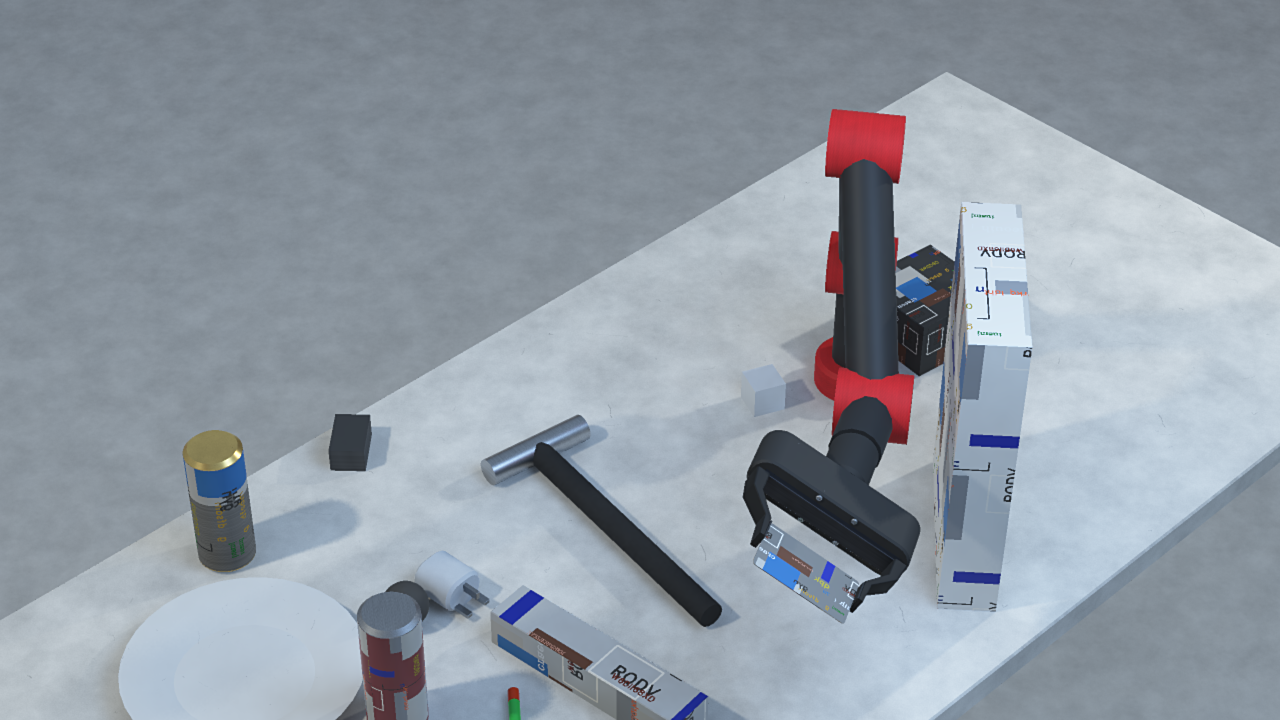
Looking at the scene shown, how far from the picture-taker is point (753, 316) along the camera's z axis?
2545mm

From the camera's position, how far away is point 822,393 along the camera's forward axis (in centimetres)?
244.4

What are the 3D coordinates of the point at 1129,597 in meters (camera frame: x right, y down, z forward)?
(0.689, 0.334, 3.469)

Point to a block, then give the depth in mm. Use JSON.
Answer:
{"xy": [763, 390], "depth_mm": 2406}

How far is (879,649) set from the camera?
2185mm

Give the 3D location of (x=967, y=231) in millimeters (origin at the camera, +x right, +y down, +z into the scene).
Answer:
(285, -112, 2141)

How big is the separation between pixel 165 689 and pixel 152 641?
0.05 m

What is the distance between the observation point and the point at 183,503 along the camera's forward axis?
3.61 meters

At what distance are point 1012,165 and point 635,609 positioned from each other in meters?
0.81

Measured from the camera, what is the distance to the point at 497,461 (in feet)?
7.66

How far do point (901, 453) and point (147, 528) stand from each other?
153.5 centimetres

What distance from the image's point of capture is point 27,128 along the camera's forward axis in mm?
4343

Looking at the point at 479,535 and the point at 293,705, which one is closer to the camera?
the point at 293,705

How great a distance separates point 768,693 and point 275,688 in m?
0.43

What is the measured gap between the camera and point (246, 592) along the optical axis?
7.268 ft

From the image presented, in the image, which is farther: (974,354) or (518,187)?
(518,187)

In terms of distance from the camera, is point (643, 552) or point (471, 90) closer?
point (643, 552)

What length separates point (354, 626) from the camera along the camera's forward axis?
2.18 metres

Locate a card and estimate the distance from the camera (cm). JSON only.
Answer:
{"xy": [806, 573], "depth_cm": 191.6}
